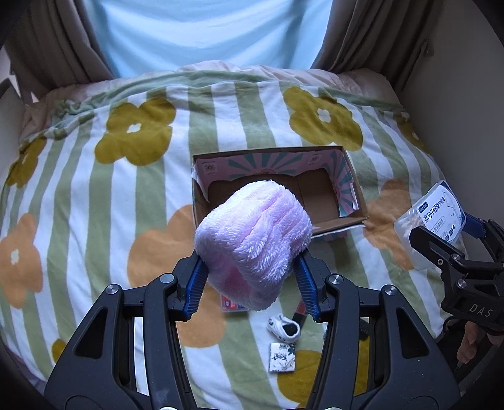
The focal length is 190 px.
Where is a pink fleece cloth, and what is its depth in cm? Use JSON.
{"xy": [249, 241], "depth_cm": 7.7}
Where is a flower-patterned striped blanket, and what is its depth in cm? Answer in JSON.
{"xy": [95, 201], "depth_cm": 35.1}
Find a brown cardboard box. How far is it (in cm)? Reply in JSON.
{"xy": [312, 187], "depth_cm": 44.9}
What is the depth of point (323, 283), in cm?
7.4
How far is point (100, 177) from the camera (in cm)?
37.1
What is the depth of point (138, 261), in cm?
32.9
